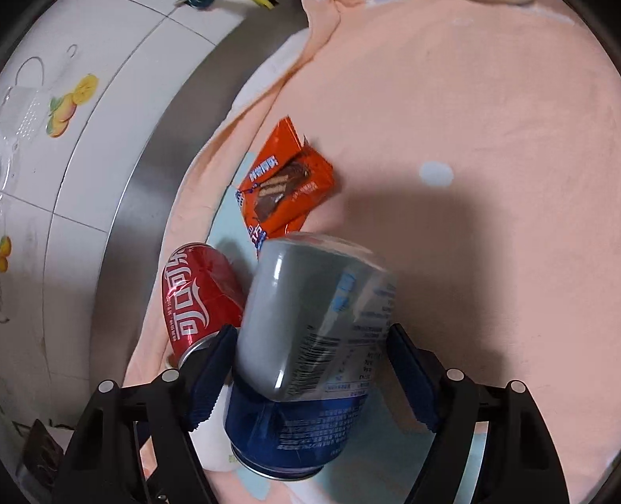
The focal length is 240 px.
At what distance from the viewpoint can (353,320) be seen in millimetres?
86

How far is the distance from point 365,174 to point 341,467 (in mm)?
192

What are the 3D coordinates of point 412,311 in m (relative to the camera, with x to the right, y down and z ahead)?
(0.052, 0.030, 0.114)

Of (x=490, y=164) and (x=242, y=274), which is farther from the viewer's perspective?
(x=242, y=274)

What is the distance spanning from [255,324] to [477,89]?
20.4cm

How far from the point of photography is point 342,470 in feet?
0.335

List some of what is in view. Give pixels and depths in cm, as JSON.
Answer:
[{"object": "orange biscuit wrapper", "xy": [287, 185], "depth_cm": 15.5}, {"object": "peach towel", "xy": [488, 134], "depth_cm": 10.6}, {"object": "blue can", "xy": [306, 375], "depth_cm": 8.1}]

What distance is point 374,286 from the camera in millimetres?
89

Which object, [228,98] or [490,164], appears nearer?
[490,164]

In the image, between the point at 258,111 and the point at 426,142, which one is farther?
the point at 258,111

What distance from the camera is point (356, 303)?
0.086m

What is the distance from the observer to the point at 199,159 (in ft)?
0.906

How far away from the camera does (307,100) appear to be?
0.231 metres

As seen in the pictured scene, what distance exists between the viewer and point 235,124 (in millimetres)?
274

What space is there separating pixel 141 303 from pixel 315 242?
0.366m

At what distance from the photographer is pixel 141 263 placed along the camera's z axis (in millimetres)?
298

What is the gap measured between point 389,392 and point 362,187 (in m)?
0.126

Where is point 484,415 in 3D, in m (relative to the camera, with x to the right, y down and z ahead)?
(0.060, 0.055, 0.053)
